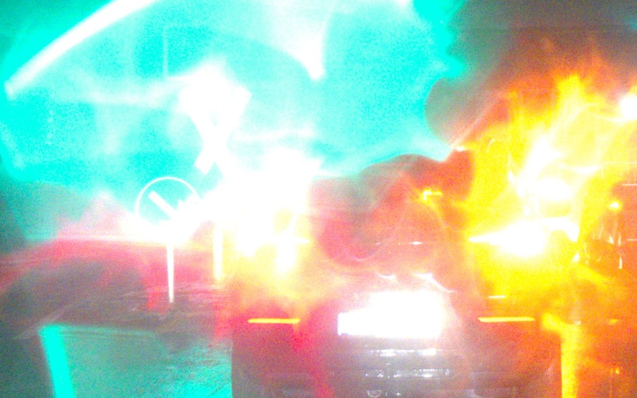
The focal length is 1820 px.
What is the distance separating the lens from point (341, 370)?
9.13m

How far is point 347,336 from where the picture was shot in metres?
9.09

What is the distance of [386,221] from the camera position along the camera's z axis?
9.16 metres

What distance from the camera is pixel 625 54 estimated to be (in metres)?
40.5

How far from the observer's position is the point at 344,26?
41798 millimetres

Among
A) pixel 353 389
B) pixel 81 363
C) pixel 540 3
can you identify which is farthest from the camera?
pixel 540 3

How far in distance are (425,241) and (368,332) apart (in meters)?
0.54

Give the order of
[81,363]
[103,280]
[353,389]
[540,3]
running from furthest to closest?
[540,3], [103,280], [81,363], [353,389]

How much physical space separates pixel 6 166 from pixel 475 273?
33.7 m

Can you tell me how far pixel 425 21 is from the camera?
41.2 metres

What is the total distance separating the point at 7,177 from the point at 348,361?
106ft

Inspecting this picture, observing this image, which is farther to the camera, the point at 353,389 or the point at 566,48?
the point at 566,48

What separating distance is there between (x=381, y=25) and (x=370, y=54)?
0.72m

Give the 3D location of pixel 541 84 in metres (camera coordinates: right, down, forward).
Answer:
(5.05, -2.58, 41.01)

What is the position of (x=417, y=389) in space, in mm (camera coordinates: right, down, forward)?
(496, 947, 9116)

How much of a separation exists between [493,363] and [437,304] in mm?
405

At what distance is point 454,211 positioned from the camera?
917cm

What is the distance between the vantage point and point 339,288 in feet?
30.2

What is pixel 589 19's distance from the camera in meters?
40.5

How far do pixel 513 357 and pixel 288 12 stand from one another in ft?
110

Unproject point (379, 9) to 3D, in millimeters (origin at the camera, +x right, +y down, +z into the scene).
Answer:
(1396, -4316, 41613)

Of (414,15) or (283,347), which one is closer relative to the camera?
(283,347)

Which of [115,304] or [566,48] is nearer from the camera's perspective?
[115,304]
